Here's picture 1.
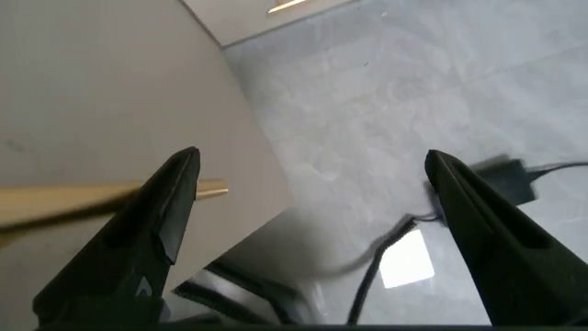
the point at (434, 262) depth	69.4 cm.
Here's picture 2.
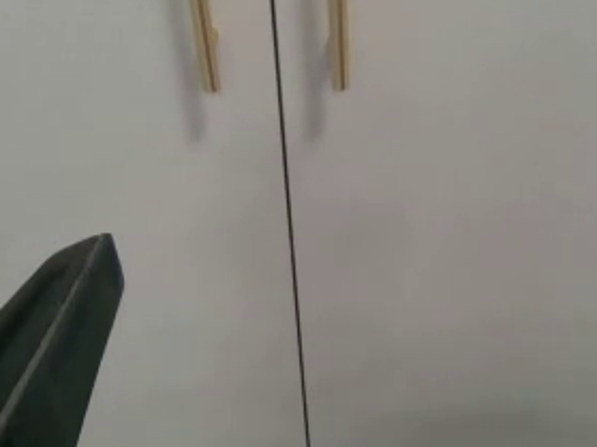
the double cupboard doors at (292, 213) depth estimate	51.8 cm.
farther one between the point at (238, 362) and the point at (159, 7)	The point at (238, 362).
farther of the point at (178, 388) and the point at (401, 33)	The point at (178, 388).
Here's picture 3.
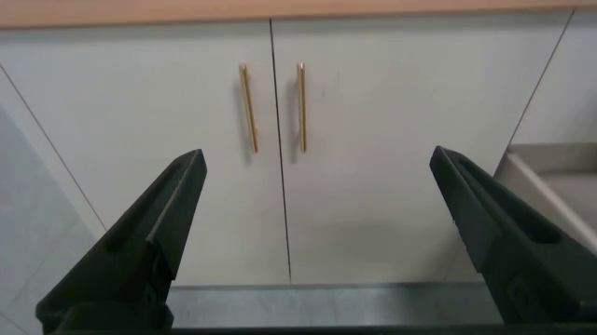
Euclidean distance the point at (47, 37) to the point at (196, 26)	20.4 cm.
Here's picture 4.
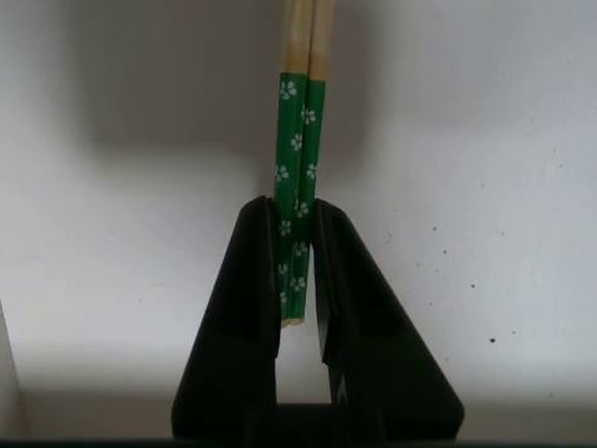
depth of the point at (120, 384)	18.3 cm.
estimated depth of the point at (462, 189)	15.8 cm.
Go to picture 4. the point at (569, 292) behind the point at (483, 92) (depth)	3.9 cm.
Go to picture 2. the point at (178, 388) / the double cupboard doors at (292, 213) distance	21.6 cm.
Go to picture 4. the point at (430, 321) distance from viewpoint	18.3 cm.
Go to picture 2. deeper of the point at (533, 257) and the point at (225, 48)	The point at (533, 257).
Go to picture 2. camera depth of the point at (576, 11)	43.2 cm.
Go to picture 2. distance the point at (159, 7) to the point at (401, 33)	14.9 cm.
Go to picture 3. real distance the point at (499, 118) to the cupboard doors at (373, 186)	23.8 cm.
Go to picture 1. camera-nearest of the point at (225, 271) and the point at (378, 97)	The point at (225, 271).
